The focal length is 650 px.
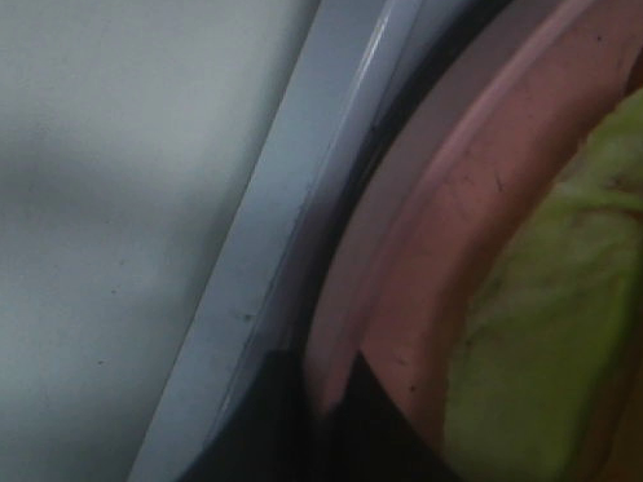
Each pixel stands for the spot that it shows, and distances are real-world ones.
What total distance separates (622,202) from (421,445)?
0.06 m

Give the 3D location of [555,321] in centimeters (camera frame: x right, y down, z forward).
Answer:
(4.3, 1.5, 12.2)

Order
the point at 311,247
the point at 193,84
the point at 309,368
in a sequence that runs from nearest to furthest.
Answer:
the point at 309,368 < the point at 311,247 < the point at 193,84

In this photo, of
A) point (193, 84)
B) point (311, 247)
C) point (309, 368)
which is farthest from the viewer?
point (193, 84)

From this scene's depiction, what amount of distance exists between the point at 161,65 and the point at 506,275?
0.10 meters

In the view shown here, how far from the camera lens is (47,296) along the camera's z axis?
0.17m

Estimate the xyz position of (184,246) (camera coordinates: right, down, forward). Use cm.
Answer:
(-3.8, 0.1, 17.8)

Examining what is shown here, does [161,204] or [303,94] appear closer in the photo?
[303,94]

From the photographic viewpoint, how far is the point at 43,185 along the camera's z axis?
0.513 feet

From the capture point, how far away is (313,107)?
14.2 cm

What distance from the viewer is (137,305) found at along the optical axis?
6.98 inches

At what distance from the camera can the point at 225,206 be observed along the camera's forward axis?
18.1cm

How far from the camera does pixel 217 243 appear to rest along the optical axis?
18.3 cm

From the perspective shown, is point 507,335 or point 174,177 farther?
point 174,177

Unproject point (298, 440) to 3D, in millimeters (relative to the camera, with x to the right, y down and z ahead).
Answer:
(-4, 32, 103)

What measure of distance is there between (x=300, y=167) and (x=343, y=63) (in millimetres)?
24

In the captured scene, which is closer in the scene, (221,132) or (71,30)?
(71,30)

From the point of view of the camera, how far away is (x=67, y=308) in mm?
169

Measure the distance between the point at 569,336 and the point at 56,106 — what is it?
12.3 cm

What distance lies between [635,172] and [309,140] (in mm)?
64

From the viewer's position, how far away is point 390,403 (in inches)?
3.77

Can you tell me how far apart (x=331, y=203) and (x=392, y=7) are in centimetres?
4.2

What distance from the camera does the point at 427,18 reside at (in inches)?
5.34
